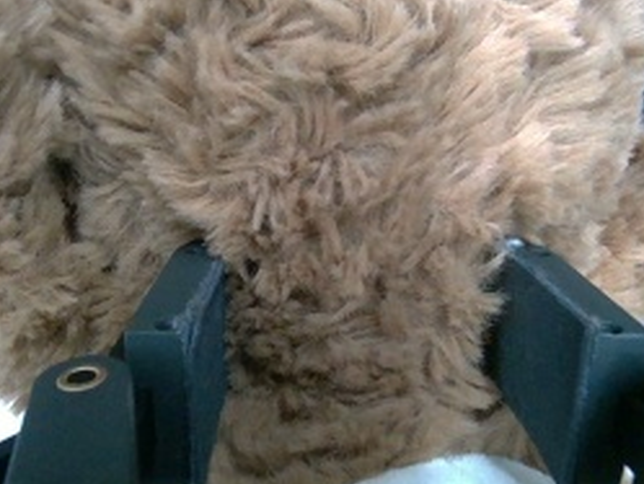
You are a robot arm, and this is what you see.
> does the camera sit more than 40 mm from the surface at (226, 247)
1) Yes 2) No
1) Yes
> depth from camera for the surface at (96, 267)
1) 62 mm 2) 43 mm 3) 89 mm 4) 128 mm
3) 89 mm
> In this photo, does the surface at (409, 397) lie less than 43 mm from the point the shot was taken from?
1) No 2) Yes
1) No
> At what distance from the camera does the surface at (425, 389) appear?
1) 54 mm 2) 90 mm
2) 90 mm
> What's the camera's distance to the surface at (140, 216)?
1) 24 mm 2) 87 mm 3) 46 mm 4) 13 mm
2) 87 mm
